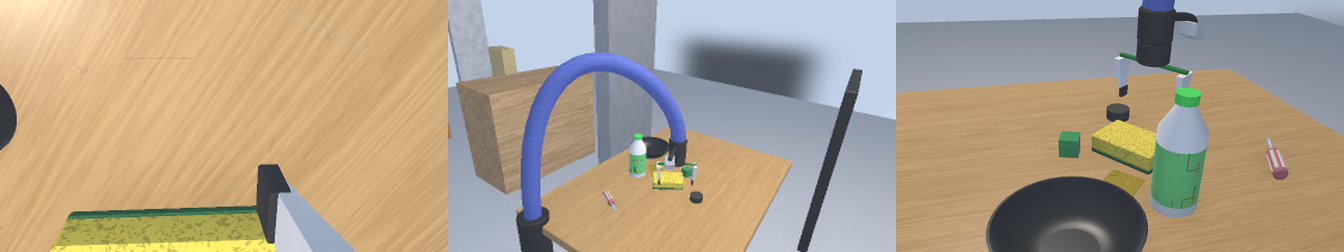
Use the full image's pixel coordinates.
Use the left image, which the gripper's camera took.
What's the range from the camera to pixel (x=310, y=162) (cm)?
19 centimeters from the camera.
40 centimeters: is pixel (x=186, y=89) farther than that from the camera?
no
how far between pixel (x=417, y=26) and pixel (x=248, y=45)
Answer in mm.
Straight line: 74 millimeters.
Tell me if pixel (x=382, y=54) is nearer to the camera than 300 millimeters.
yes
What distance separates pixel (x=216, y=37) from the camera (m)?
That's 0.16 meters.
